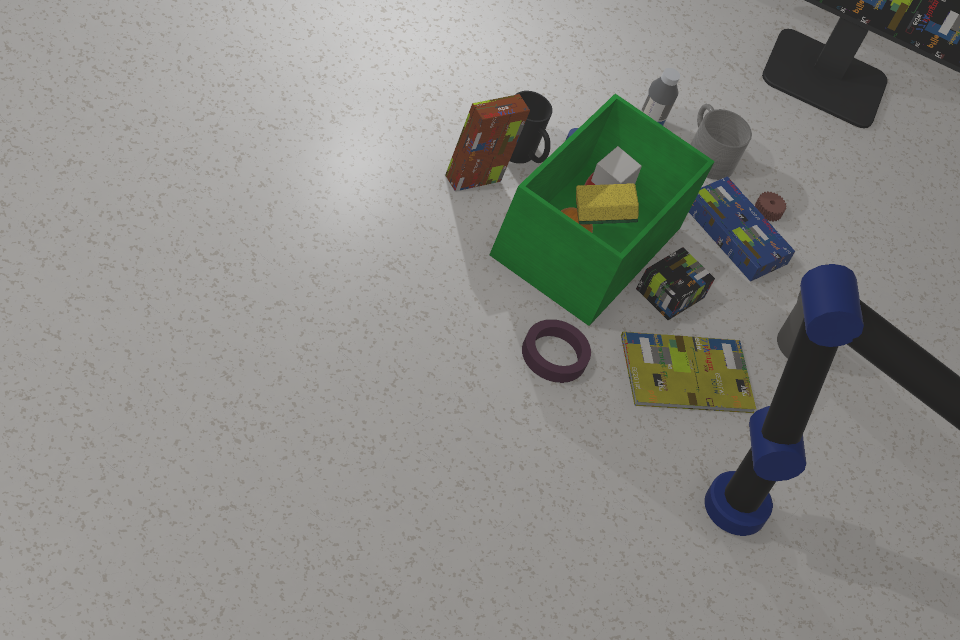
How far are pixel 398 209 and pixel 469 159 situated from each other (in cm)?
14.0

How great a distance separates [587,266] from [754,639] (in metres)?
0.635

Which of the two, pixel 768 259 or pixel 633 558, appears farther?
pixel 768 259

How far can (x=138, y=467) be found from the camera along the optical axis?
3022mm

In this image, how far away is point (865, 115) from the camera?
12.786 feet

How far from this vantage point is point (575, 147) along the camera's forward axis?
3.468 metres

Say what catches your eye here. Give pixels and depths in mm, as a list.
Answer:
- box (675,283): 3448 mm

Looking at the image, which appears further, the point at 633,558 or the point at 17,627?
the point at 633,558

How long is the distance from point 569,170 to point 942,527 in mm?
833

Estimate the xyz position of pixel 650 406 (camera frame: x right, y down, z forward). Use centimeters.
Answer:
(26.6, 13.5, 334.4)

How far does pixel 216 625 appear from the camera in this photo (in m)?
2.899

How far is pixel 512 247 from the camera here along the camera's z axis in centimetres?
341.0

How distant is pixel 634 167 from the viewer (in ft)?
11.418

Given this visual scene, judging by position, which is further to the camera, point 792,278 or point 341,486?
point 792,278

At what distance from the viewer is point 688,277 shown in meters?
3.464

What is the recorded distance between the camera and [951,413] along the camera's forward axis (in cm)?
291.4

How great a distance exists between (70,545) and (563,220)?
91.7 centimetres

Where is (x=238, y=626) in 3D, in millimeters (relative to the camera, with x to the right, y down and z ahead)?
(-328, 416, 2907)
